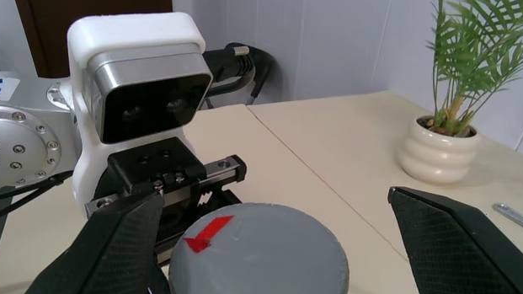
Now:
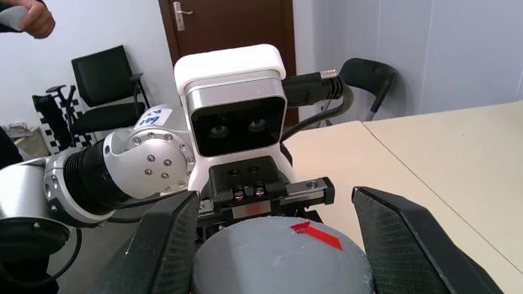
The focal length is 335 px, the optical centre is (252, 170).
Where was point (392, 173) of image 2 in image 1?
[278, 155]
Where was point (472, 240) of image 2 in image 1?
[349, 216]
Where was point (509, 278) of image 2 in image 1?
[379, 247]
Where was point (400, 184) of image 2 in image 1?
[286, 166]
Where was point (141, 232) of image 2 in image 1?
on the gripper
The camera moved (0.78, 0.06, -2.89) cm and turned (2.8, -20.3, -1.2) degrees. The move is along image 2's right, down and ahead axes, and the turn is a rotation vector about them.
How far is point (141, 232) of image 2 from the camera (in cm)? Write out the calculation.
Match in image 1: it moves with the camera, so can't triangulate
Estimated depth ≈ 7.0 cm
